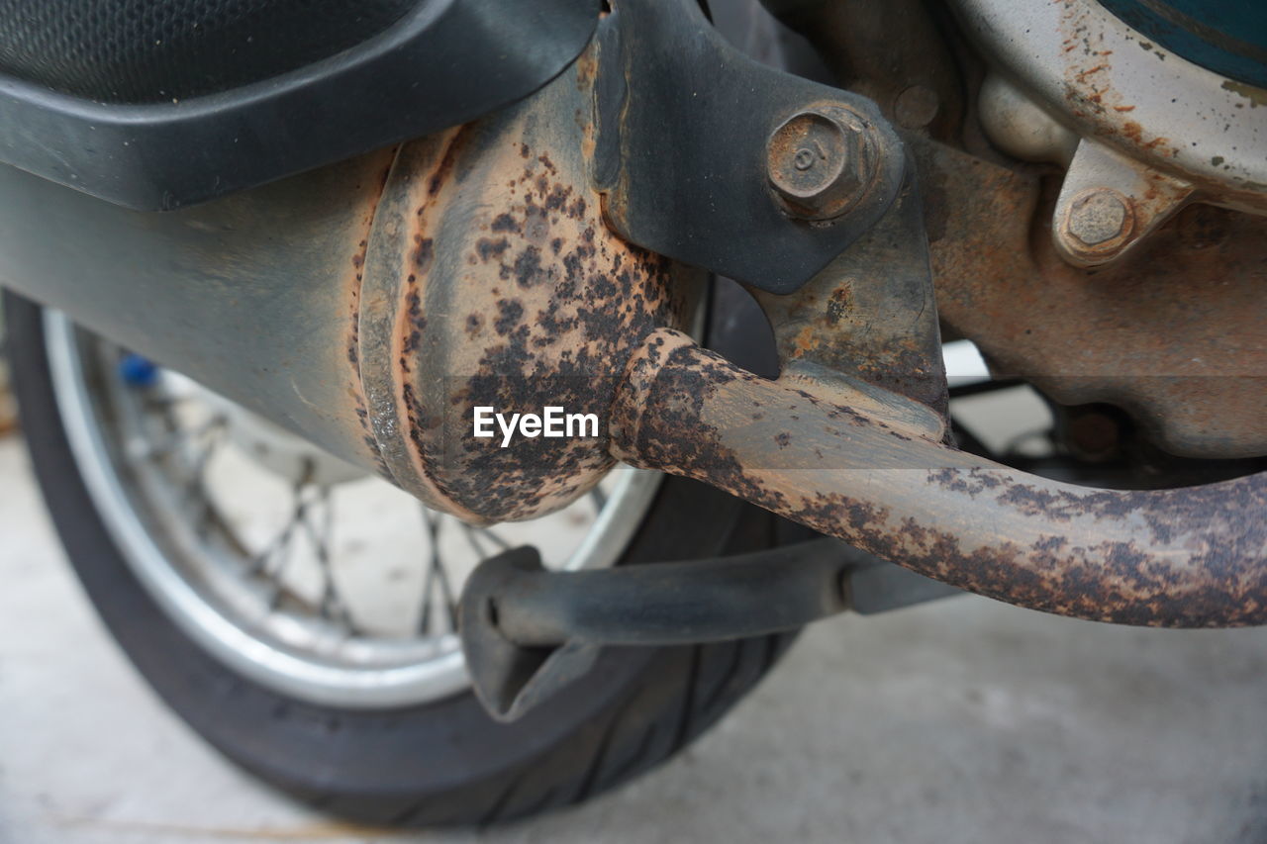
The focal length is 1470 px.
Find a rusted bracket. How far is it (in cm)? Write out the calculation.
Pixel: (869, 312)
Opposite edges: (846, 378), (913, 165)
Apparent size = √((913 − 846)² + (378 − 165)²) = 223 px
Real size ≈ 4.8 cm
Depth = focal length × real size / apparent size = 1470 × 4.8 / 223 = 31.6 cm
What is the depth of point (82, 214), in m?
0.34
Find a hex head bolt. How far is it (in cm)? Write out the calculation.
Pixel: (822, 162)
Opposite edges: (787, 213), (853, 113)
Apparent size = √((853 − 787)² + (213 − 113)²) = 120 px
Real size ≈ 2.4 cm
Depth = focal length × real size / apparent size = 1470 × 2.4 / 120 = 29.4 cm
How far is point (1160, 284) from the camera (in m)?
0.33
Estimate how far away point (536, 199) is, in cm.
28.6
